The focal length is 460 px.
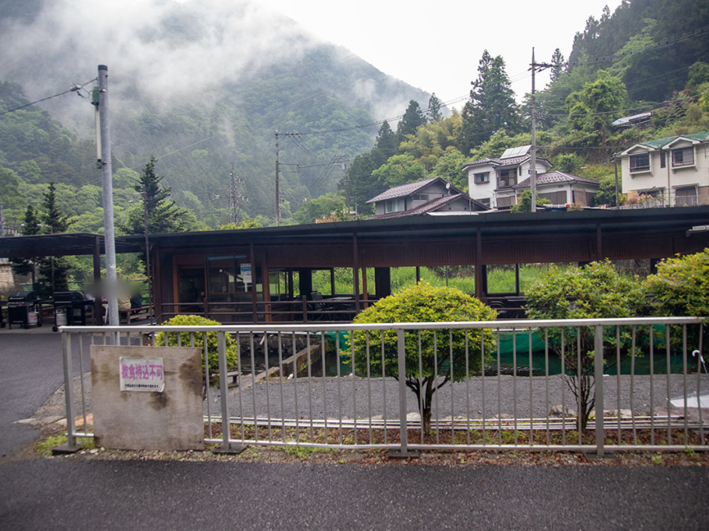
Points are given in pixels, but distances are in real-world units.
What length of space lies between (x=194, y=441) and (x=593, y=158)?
51065mm

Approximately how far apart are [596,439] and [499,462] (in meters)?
0.77

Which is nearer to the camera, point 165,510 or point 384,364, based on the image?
point 165,510

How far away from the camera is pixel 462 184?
47289 mm

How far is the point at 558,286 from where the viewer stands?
4.13 metres

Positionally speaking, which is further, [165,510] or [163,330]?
[163,330]

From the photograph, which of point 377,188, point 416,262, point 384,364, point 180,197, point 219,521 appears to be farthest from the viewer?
point 180,197

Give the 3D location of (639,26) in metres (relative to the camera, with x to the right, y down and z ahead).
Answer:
(40.96, -34.46, 64.66)

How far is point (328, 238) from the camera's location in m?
13.8

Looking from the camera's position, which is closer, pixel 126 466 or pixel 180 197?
pixel 126 466

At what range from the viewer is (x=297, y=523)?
9.63 ft

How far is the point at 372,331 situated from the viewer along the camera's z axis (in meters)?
4.11

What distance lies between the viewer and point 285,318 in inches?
600

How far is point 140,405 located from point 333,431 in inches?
70.0

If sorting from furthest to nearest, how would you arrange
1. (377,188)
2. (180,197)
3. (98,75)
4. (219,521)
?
1. (180,197)
2. (377,188)
3. (98,75)
4. (219,521)

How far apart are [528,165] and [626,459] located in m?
40.0

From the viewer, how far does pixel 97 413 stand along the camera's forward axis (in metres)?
4.16

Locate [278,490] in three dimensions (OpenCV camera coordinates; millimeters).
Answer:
(-550, 1635, 3330)

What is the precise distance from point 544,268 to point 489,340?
28945 mm

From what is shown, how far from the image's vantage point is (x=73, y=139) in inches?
2925

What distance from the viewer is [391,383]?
7.23 m

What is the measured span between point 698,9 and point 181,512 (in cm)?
6973

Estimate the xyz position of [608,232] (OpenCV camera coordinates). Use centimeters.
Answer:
(726, -96, 1289)
